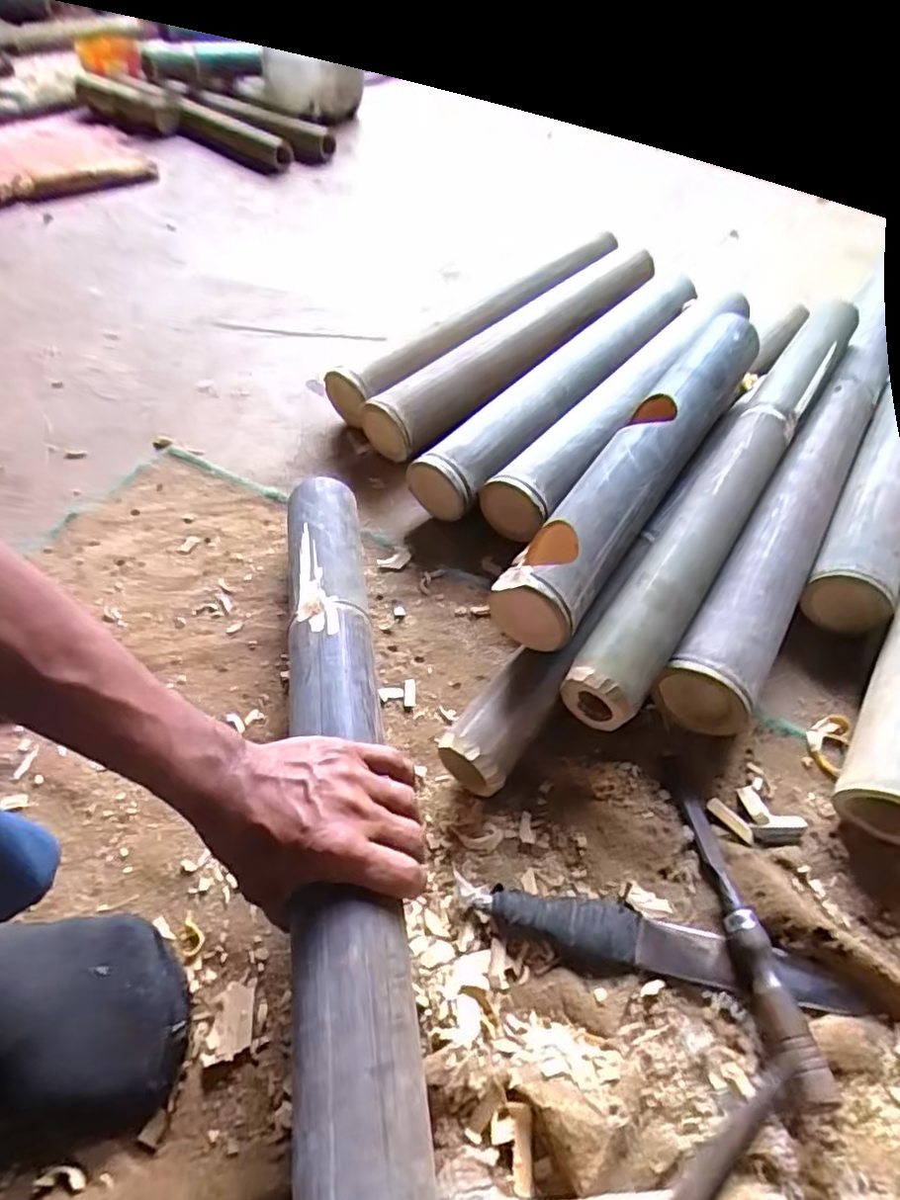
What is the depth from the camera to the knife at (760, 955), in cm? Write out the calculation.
Edges: (664, 760), (825, 1108)
Physical size across the view: about 27.2 cm
Size in pixels = sqrt((825 - 664)^2 + (1108 - 760)^2) = 383 px
Focal length: about 620 px
Depth = focal length * physical size / size in pixels = 620 * 27.2 / 383 = 44.0 cm
